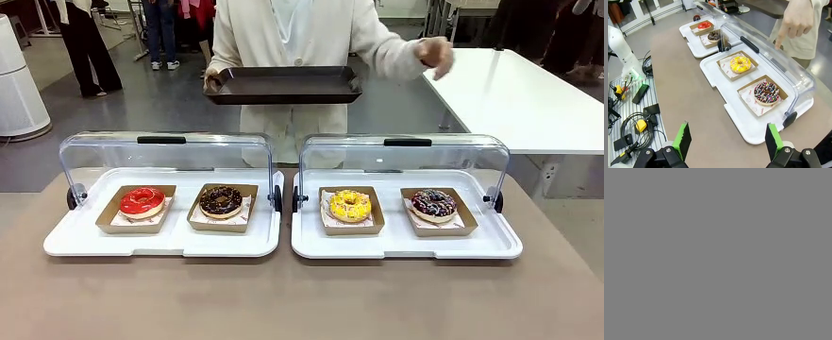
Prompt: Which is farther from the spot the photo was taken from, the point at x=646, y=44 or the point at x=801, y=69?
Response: The point at x=646, y=44

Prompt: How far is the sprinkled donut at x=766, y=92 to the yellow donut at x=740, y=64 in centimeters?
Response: ~19.5cm

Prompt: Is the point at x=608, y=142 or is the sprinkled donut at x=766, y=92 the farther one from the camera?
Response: The sprinkled donut at x=766, y=92

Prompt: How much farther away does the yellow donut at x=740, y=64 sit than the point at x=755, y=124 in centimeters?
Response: ~17.8cm

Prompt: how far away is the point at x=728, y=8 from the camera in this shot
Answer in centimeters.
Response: ~299.8cm

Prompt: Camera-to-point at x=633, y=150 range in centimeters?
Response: ~55.5cm

